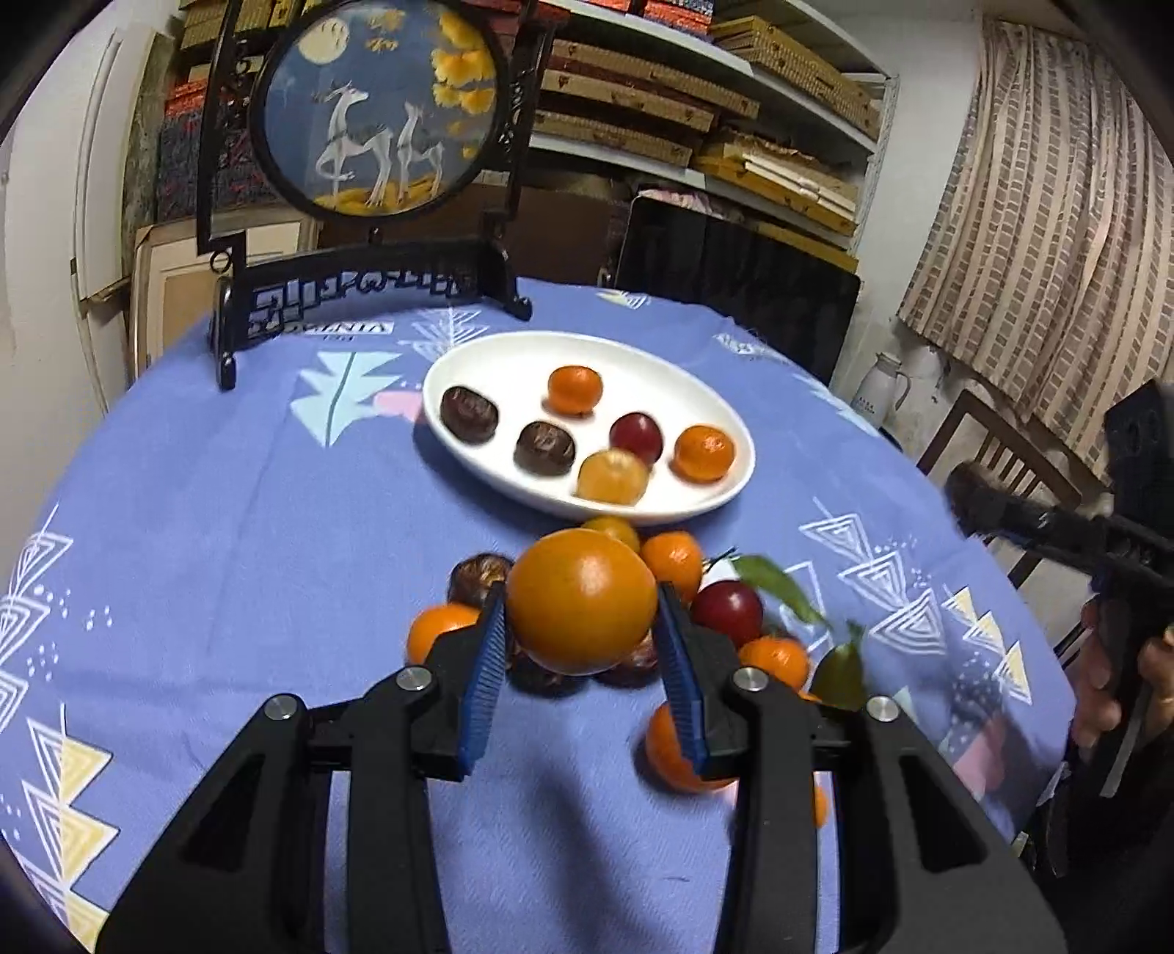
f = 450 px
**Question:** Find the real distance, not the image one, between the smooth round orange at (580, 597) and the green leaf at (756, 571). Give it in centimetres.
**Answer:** 15.6 cm

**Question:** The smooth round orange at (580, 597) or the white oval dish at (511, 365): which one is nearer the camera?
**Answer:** the smooth round orange

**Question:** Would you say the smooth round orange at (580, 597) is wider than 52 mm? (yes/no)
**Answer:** no

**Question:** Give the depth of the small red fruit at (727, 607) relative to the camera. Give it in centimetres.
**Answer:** 21.0 cm

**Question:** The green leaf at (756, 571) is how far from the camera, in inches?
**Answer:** 8.7 in

